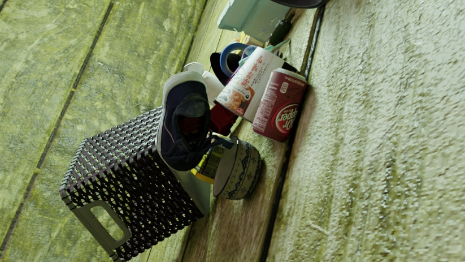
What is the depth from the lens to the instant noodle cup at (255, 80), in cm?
93.8
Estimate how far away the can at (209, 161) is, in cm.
114.7
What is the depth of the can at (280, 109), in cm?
85.6
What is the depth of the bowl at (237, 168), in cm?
94.7
